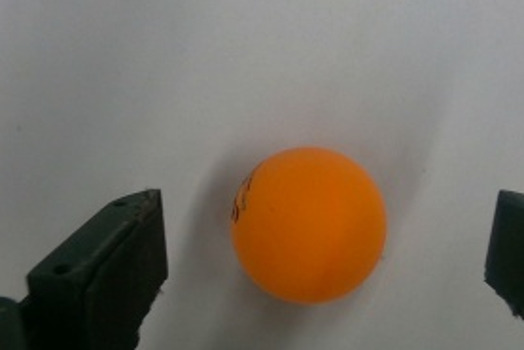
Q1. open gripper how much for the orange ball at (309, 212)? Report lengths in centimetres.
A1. 3.9 centimetres

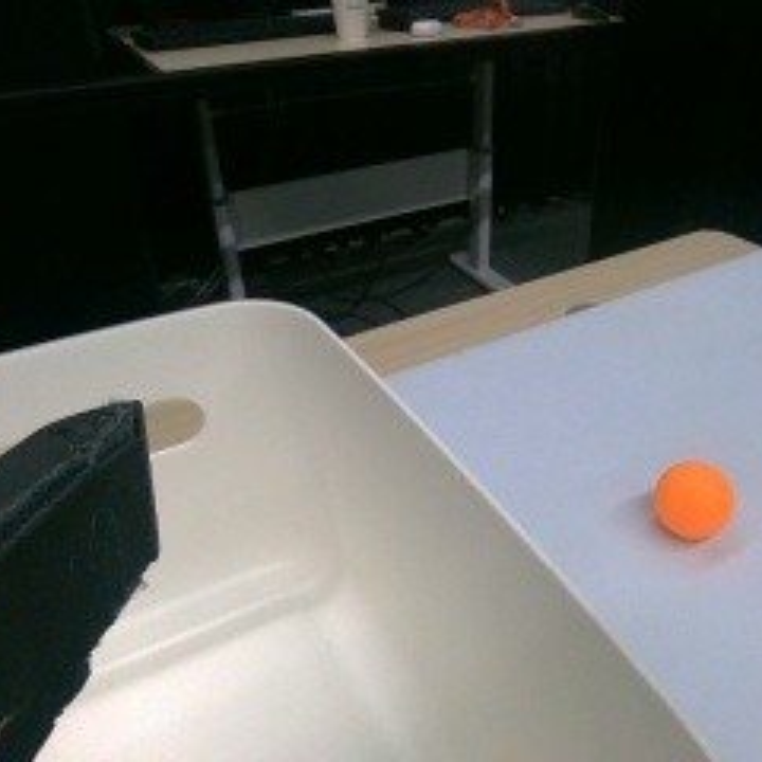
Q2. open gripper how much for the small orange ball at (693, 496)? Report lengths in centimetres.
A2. 3.9 centimetres

